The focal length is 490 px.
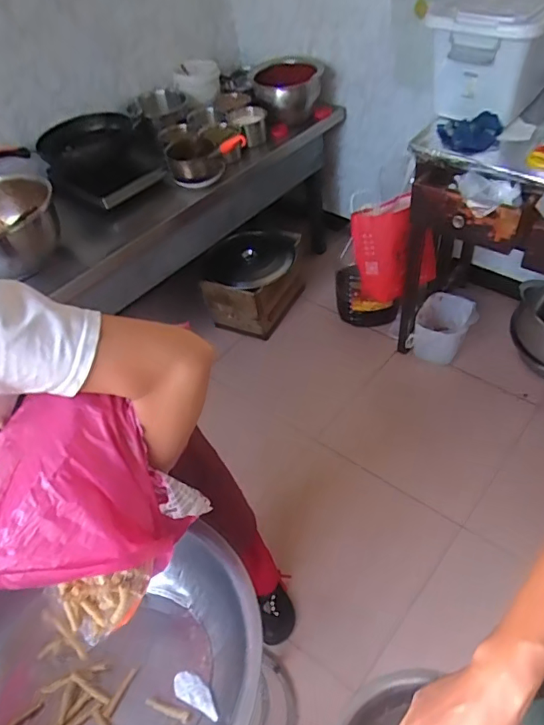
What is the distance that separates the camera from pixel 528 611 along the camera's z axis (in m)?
0.350

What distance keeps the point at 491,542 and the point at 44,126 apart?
213.0 centimetres

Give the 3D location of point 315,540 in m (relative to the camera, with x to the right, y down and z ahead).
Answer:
(0.153, 0.622, 1.606)

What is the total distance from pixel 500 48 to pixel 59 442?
1.378 metres

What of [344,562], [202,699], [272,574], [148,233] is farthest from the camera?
[148,233]

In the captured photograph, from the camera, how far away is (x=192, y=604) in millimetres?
737

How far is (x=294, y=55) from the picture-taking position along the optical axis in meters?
2.152

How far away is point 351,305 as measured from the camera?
6.364 feet

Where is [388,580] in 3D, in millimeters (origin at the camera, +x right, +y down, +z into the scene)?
(403, 760, 1561)

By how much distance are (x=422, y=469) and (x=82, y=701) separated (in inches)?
50.60

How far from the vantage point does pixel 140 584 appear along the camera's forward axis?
592 millimetres

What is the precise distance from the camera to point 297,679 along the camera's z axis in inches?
46.82

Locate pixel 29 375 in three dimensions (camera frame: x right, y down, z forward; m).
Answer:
(-0.225, 0.020, 0.498)

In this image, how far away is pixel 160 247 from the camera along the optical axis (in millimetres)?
1888

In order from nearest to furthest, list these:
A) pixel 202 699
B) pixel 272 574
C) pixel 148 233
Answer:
pixel 202 699 < pixel 272 574 < pixel 148 233

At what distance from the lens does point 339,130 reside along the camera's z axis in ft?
6.916

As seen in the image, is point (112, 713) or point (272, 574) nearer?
point (112, 713)

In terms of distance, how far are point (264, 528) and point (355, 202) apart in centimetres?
128.2

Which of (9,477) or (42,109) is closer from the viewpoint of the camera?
(9,477)

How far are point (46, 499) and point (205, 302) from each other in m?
1.460

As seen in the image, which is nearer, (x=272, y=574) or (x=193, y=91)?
(x=272, y=574)

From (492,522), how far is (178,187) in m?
1.631

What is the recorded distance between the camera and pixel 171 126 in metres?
2.060
